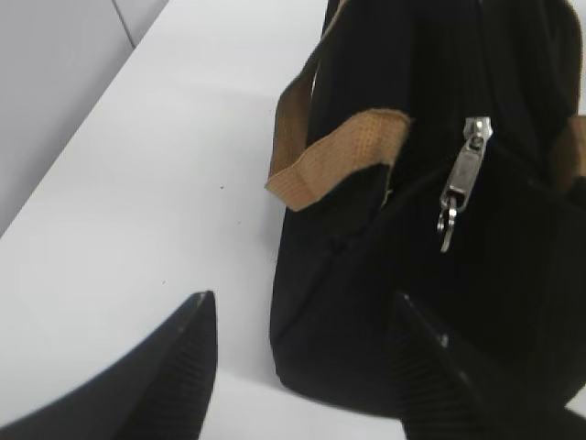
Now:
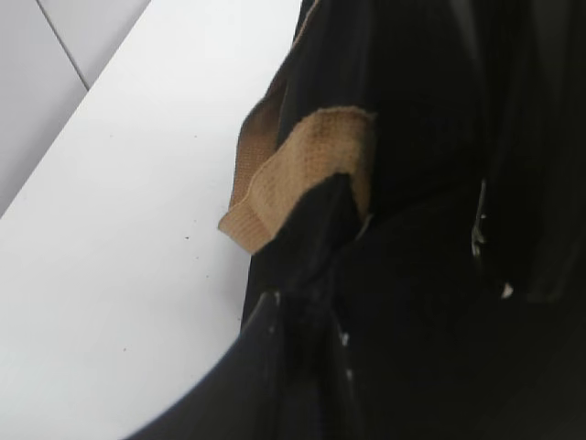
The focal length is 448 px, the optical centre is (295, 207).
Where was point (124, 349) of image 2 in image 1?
[164, 275]
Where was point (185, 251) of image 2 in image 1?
[219, 195]
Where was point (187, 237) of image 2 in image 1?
[221, 183]
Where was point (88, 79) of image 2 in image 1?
[134, 39]
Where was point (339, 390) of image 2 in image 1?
on the gripper
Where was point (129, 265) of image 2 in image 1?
[169, 204]
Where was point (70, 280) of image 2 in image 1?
[117, 214]
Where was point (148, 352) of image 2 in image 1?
[185, 279]
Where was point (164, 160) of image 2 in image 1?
[201, 113]
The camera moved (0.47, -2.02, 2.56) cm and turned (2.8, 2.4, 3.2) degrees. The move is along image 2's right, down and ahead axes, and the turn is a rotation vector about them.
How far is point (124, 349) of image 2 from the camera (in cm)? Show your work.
Match in image 1: (164, 275)
Lens distortion: small
Without the rotation = (164, 275) rotated by (-2.8, -2.4, -3.2) degrees = (147, 307)
Parallax in y = 307 − 349 = -42 px
Pixels from centre = 307 − 207 = 100 px
Depth = (focal length × move down − pixels from centre × move ahead) ÷ parallax = (448 × (-2.02) − 100 × 2.56) ÷ (-42) = (-904.96 − 256) ÷ (-42) = -1160.96 ÷ (-42) = 27.6 cm
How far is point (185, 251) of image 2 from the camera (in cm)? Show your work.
Match in image 1: (219, 195)
Lens distortion: small
Without the rotation = (219, 195) rotated by (-2.8, -2.4, -3.2) degrees = (200, 222)
Parallax in y = 222 − 251 = -29 px
Pixels from centre = 222 − 207 = 15 px
Depth = (focal length × move down − pixels from centre × move ahead) ÷ parallax = (448 × (-2.02) − 15 × 2.56) ÷ (-29) = (-904.96 − 38.4) ÷ (-29) = -943.36 ÷ (-29) = 32.5 cm
